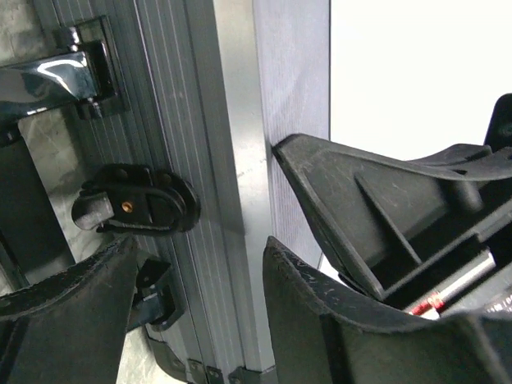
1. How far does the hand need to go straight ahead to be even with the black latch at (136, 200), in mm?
21 millimetres
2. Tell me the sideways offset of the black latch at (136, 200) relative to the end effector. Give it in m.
left by 0.030 metres
